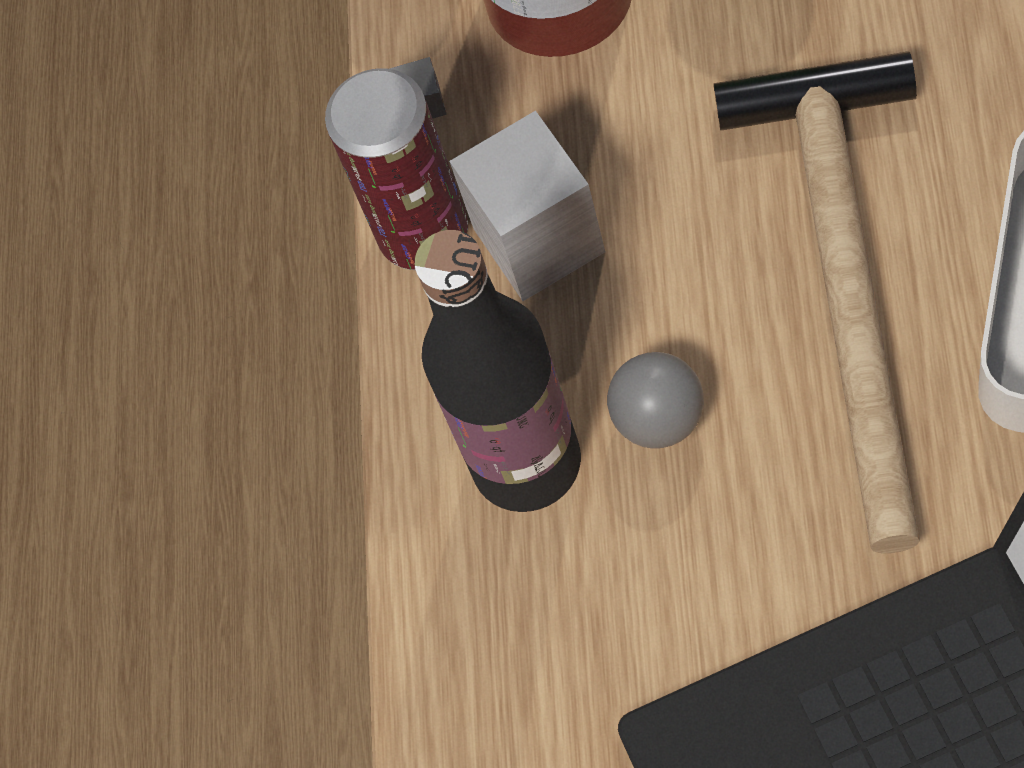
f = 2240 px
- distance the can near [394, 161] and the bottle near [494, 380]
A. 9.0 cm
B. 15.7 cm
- B.
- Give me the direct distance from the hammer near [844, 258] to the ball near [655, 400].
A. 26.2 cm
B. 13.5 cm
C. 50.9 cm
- B.
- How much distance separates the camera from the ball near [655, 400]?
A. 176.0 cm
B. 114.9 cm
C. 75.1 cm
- B.
